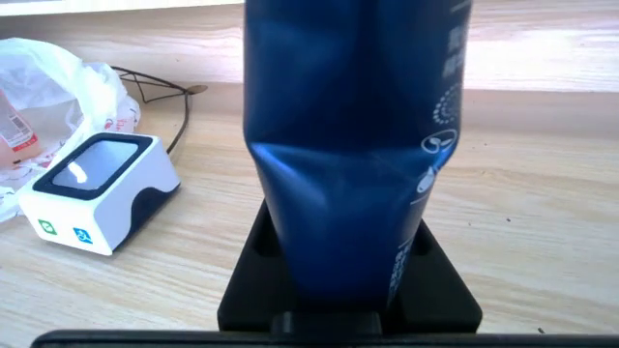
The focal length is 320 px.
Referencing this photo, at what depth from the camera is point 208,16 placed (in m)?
0.56

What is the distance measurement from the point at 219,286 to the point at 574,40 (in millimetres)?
517

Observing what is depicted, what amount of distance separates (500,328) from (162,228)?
30.7 cm

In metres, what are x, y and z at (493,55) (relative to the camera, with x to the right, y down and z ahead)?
(0.261, -0.167, 0.449)

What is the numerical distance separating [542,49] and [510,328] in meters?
0.39

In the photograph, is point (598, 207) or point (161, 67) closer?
point (598, 207)

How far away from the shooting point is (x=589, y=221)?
0.28 meters

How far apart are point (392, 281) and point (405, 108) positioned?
3.6 cm

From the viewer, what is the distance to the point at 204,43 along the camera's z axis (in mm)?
599

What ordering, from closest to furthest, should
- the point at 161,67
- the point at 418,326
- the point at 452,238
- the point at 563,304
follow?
1. the point at 418,326
2. the point at 563,304
3. the point at 452,238
4. the point at 161,67

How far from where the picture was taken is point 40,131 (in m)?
0.49

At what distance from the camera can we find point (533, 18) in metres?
0.41

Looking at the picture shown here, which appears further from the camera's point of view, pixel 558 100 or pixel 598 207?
pixel 558 100

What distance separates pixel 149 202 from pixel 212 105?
27.7cm

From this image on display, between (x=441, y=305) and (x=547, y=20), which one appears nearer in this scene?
(x=441, y=305)

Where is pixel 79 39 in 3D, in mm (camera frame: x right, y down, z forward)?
(-497, -291, 687)

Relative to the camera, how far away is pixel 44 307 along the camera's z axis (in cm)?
26.6

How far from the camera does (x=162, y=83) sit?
66.6 centimetres

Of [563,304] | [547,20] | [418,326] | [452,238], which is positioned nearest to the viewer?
[418,326]

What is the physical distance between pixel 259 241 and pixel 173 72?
0.67m

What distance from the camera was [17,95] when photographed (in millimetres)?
477

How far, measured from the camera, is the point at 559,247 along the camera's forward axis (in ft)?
0.85

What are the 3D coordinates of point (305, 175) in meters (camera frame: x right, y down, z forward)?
(-0.001, 0.000, 0.052)
